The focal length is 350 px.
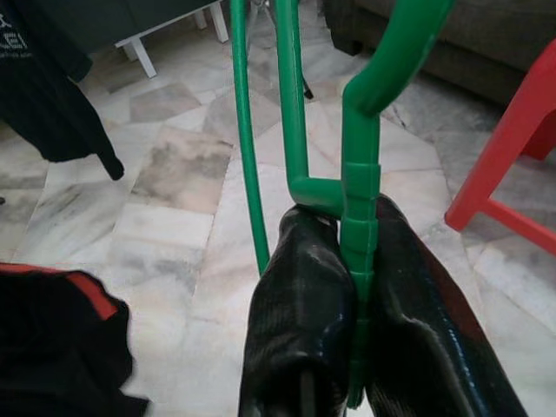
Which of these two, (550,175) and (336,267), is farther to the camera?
(550,175)

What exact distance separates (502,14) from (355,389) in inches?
40.64

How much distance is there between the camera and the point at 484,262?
80.0 cm

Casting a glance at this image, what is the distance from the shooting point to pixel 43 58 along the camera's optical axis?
0.759m

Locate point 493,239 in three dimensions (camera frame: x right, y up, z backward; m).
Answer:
(0.510, -0.076, -0.830)

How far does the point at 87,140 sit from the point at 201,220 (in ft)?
1.181

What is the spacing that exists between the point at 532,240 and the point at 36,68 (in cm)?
114.6

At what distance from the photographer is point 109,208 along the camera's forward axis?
1.037 meters

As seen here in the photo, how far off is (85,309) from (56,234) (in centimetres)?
82.4

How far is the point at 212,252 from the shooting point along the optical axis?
35.34 inches

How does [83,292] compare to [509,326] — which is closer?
[83,292]

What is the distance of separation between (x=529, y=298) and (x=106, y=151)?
3.541 feet

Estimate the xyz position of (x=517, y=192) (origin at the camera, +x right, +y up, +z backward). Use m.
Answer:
(0.609, 0.038, -0.892)

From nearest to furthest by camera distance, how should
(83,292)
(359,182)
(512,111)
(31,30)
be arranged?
(359,182)
(83,292)
(512,111)
(31,30)

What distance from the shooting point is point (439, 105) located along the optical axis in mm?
1092

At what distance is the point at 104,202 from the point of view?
41.42 inches

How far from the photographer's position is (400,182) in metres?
0.944

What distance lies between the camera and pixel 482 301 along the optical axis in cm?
75.4

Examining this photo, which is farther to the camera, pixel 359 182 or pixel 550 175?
pixel 550 175

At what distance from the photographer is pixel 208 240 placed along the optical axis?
92.0cm

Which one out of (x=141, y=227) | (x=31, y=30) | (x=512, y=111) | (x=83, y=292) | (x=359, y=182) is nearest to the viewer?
(x=359, y=182)

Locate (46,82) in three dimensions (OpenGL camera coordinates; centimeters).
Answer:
(-54.4, 29.1, -81.2)

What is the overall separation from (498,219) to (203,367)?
70.9 cm
